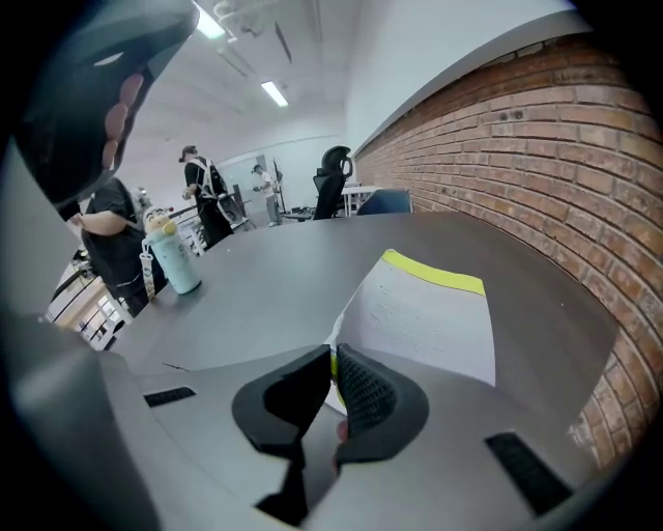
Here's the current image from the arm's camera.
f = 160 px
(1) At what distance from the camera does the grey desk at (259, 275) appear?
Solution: The grey desk at (259, 275) is at a depth of 347 mm.
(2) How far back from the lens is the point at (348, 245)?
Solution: The z-distance from the camera to the point at (348, 245) is 427 mm.
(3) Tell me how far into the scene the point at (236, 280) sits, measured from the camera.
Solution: The camera's distance to the point at (236, 280) comes out to 339 mm.
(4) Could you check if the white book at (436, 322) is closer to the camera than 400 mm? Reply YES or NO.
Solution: YES
